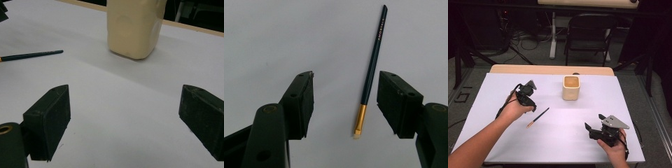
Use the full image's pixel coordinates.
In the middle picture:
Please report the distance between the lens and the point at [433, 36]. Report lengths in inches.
6.7
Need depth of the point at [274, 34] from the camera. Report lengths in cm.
16.1
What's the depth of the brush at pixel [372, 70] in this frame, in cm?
16.7
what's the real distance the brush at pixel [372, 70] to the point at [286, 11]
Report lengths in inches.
4.4
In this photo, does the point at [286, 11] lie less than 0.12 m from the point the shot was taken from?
No.
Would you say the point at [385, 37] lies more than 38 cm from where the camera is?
No.
